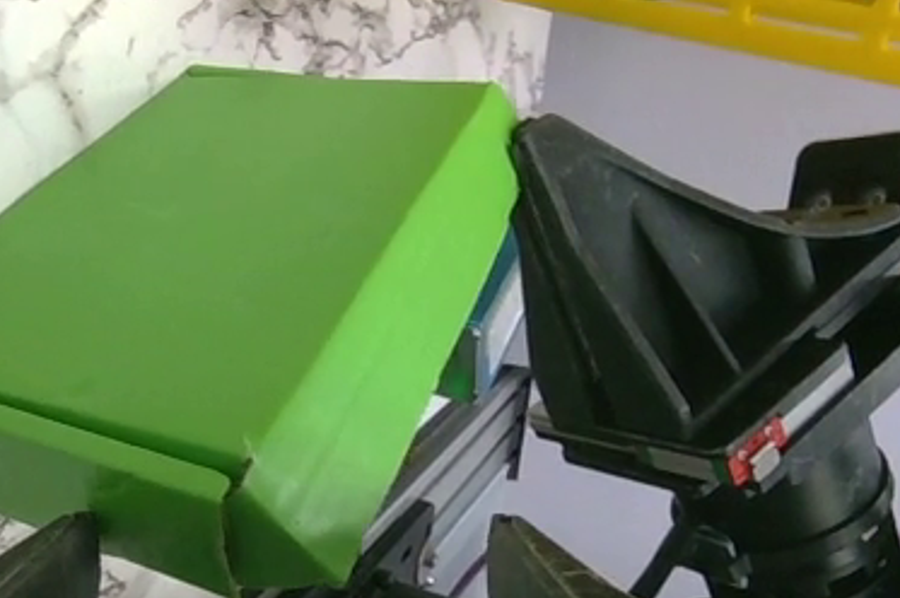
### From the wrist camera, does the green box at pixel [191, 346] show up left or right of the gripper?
To line up with the green box at pixel [191, 346], the gripper must shift left.

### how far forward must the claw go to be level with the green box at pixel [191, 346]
Along the tool axis, the green box at pixel [191, 346] sits beyond the tool tip by 1.0 inches.

